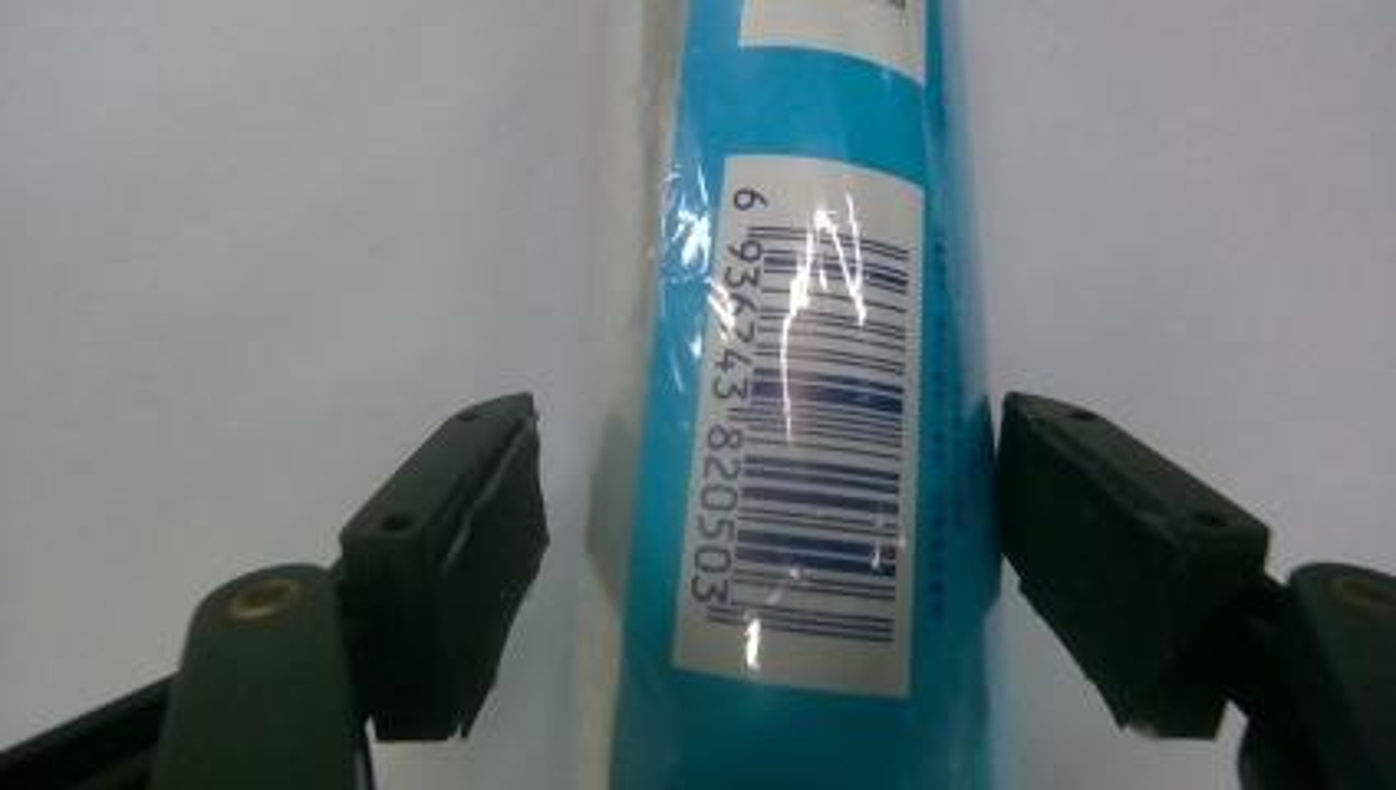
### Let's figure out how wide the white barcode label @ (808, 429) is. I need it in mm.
24

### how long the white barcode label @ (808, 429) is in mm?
57

